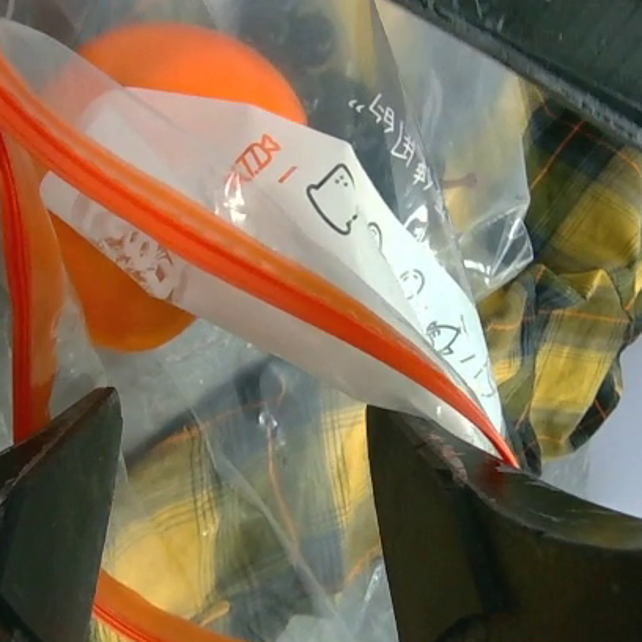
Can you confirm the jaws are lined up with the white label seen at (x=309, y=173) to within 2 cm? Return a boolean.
false
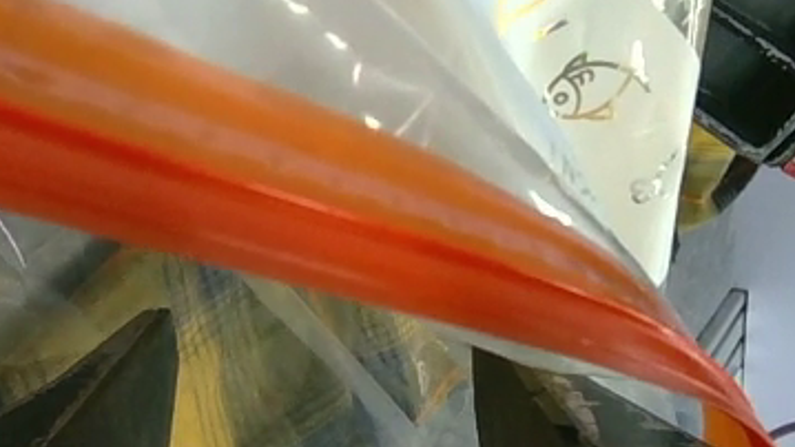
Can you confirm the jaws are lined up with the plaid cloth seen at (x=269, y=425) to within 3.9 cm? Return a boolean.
false
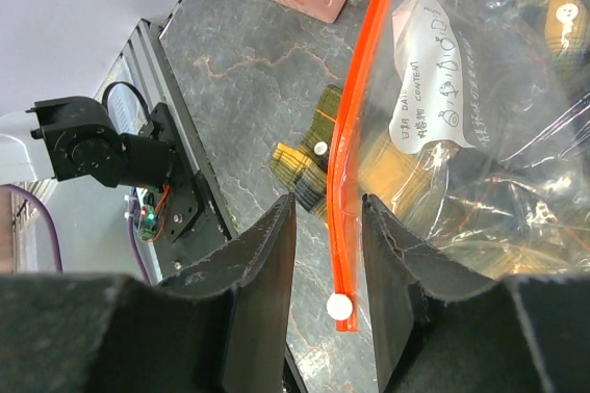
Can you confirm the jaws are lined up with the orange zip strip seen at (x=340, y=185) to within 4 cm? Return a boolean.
false
